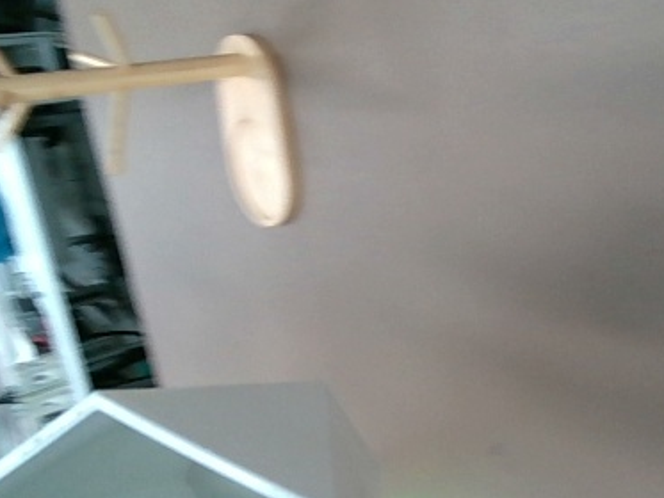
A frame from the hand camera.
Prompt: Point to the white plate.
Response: White plate not found.

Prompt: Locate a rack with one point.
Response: (257,130)

